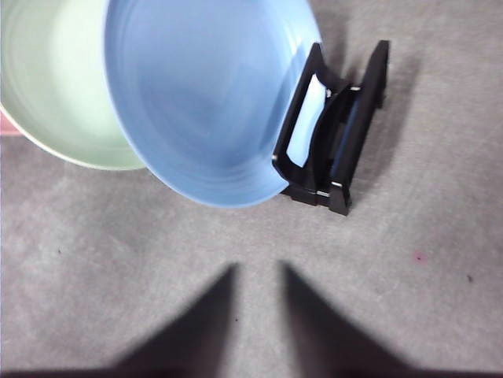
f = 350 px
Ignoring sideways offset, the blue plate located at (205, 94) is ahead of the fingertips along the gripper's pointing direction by 0.18m.
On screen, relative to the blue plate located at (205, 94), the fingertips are lower.
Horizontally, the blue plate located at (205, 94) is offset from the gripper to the left.
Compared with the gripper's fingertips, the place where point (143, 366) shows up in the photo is lower.
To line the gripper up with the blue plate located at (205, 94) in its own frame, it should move 0.04m left and 0.04m up.
